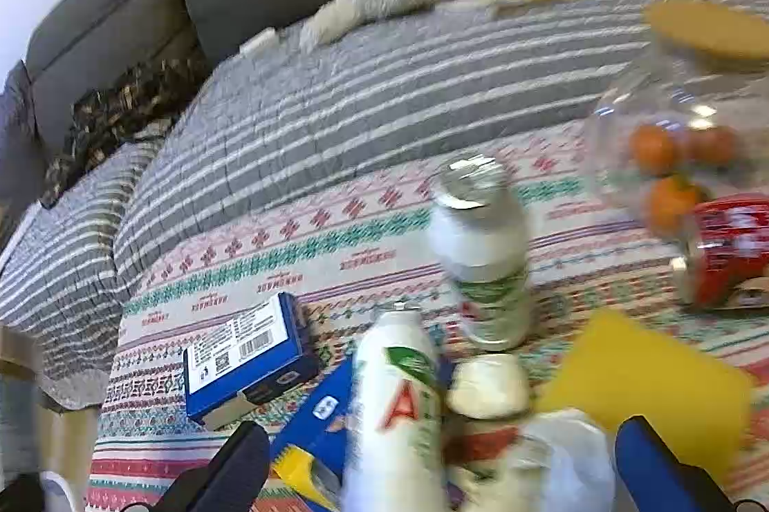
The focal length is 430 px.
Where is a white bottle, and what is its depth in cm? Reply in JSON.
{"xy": [395, 499], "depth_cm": 13.3}
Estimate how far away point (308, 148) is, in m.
0.338
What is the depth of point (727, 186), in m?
0.205
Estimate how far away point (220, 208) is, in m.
0.358
